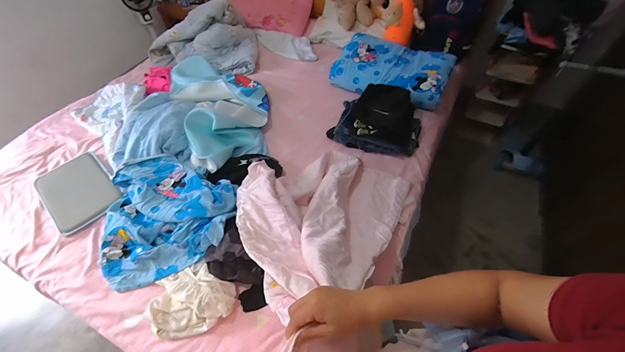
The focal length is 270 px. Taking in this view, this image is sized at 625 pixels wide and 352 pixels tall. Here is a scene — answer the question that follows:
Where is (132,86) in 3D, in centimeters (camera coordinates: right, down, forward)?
(-95.4, -47.2, 142.5)

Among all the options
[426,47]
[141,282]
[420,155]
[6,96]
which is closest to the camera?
[141,282]

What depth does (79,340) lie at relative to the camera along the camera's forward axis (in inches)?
49.29

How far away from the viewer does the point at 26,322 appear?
1300mm

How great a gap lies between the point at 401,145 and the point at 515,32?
1.179 meters

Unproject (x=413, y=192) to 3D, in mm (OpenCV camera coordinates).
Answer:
(402, 66, 1068)

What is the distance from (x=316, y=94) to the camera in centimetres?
145.2

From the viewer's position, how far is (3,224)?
1.046 meters

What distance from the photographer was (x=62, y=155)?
4.085 feet

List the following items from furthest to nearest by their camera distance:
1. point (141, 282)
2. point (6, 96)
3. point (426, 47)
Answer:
point (6, 96) > point (426, 47) > point (141, 282)

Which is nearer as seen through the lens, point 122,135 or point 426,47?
point 122,135

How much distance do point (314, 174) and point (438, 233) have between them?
2.918 ft

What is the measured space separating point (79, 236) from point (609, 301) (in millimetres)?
1338

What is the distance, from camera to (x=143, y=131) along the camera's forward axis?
1121 mm

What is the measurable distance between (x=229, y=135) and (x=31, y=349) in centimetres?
134.6

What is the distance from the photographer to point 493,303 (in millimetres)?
348

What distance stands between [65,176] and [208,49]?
997mm

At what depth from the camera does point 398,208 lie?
3.282 feet

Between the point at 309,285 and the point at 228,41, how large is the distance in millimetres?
1620

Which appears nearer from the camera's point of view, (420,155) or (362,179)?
(362,179)

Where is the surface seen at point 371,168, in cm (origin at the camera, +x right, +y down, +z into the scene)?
(24.4, -3.2, 111.6)

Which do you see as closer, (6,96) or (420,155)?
(420,155)

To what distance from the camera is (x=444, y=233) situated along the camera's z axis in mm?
1481
